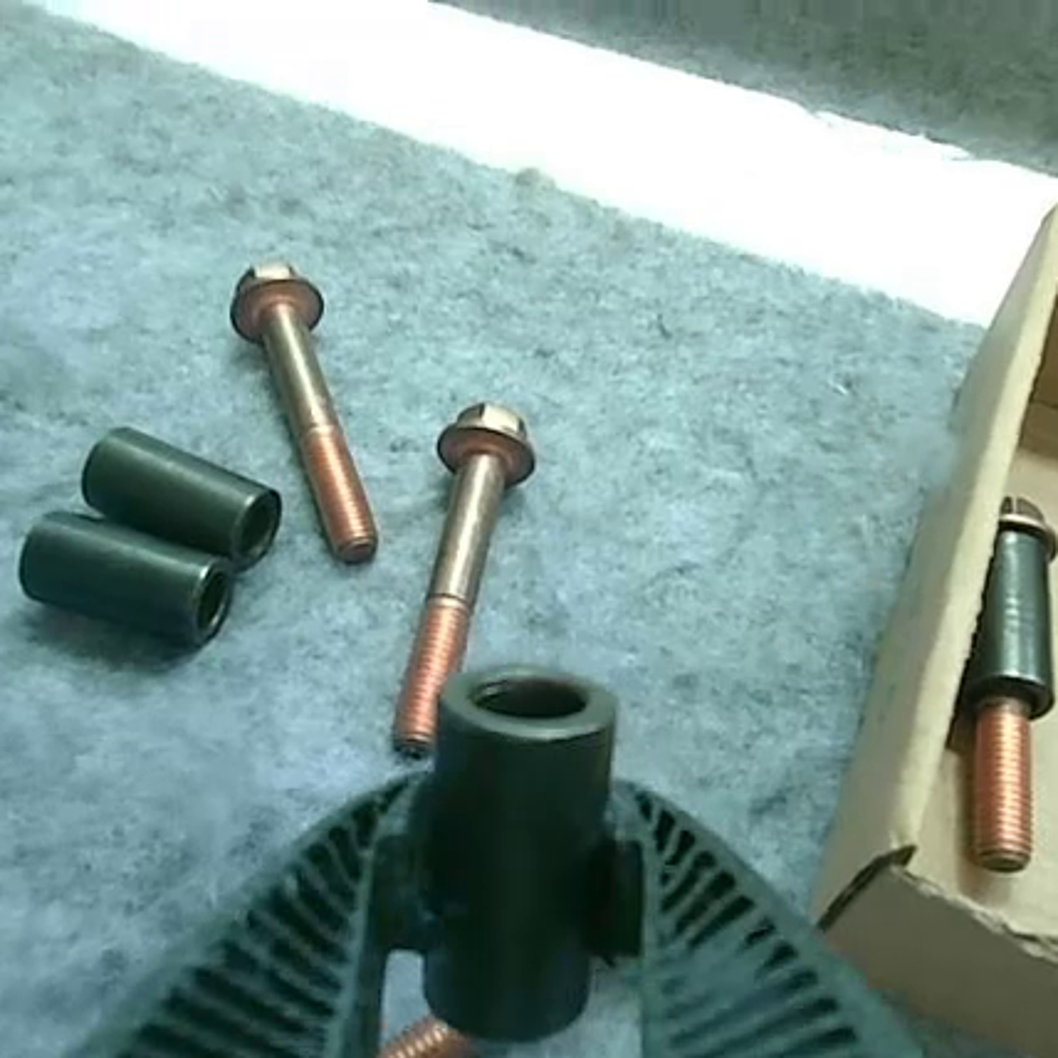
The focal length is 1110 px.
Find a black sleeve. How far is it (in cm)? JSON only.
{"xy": [527, 742], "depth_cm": 11.1}
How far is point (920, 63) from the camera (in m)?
0.347
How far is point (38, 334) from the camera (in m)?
0.251
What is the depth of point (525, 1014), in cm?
11.9
